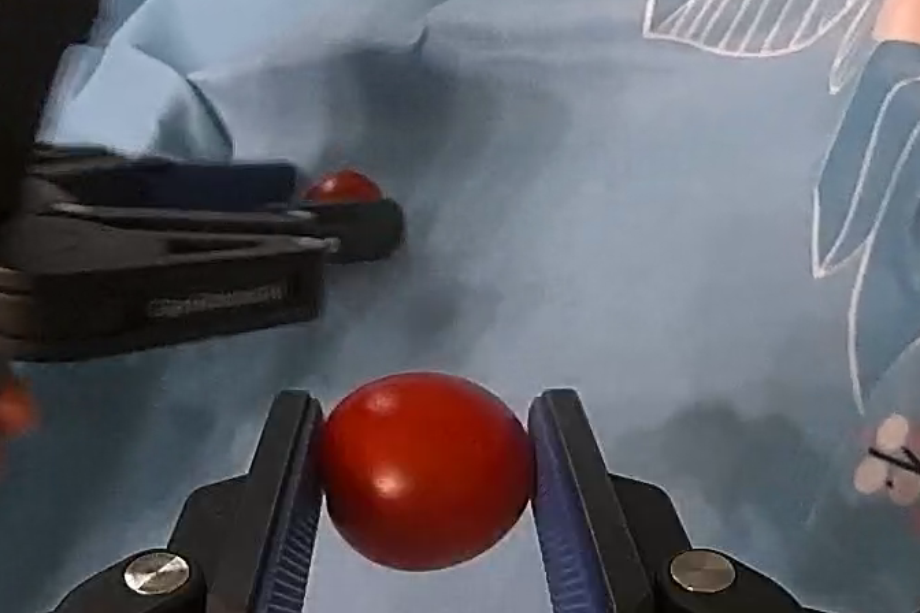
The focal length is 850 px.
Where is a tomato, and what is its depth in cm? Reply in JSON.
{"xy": [426, 465], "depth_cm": 10.4}
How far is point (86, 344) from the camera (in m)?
0.157
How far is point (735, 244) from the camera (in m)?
0.228
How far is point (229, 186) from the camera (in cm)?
26.6
